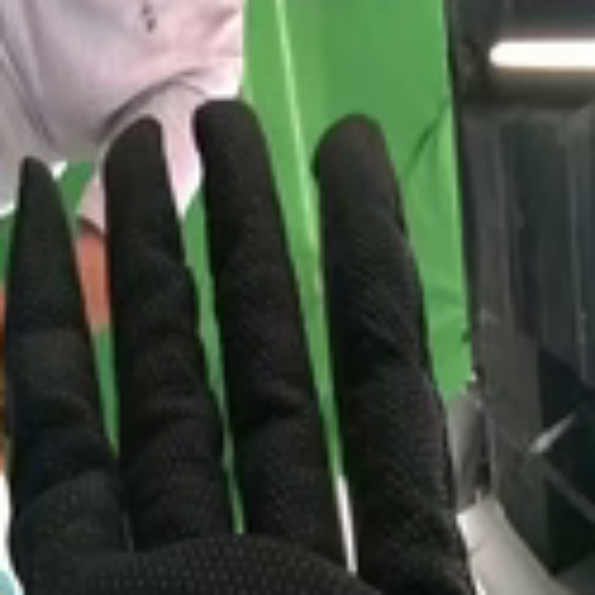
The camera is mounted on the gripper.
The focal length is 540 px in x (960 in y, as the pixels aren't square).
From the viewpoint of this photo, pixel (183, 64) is 2.6ft away.
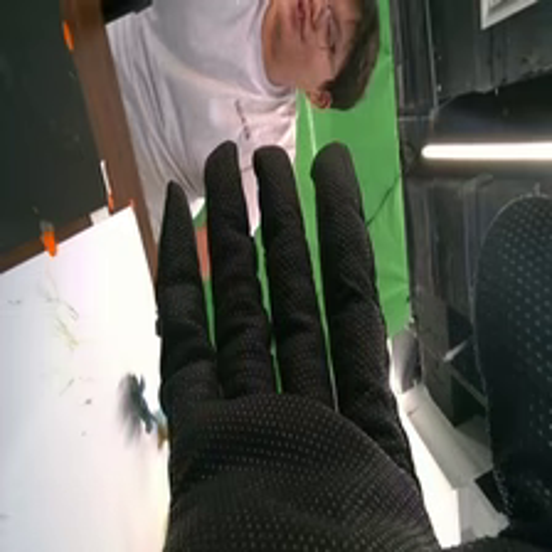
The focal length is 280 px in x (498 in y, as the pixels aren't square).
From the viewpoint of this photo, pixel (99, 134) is 1.1ft away.
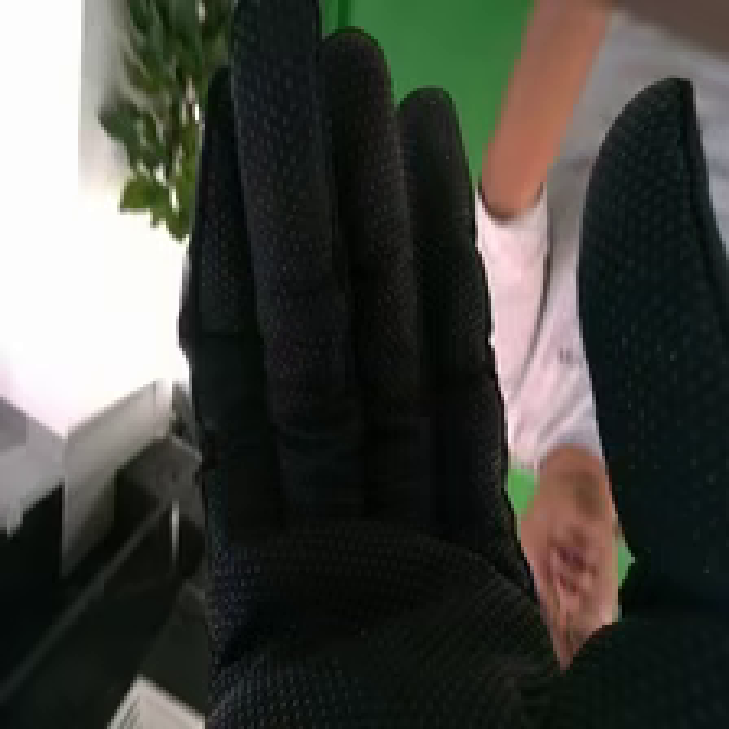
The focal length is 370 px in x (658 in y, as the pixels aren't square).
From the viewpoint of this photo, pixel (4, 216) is 6.8ft away.
